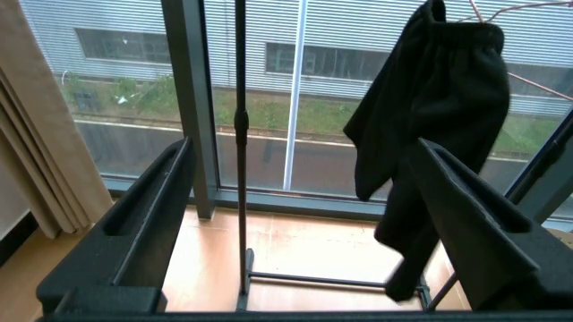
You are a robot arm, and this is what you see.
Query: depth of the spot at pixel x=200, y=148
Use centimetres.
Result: 120 centimetres
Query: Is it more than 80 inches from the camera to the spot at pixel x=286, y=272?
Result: Nope
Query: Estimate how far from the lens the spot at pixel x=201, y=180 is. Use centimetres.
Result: 129 centimetres
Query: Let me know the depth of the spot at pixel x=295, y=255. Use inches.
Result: 52 inches
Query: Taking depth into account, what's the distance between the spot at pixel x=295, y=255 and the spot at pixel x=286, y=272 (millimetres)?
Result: 92 millimetres
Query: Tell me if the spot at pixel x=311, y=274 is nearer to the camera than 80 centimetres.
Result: Nope
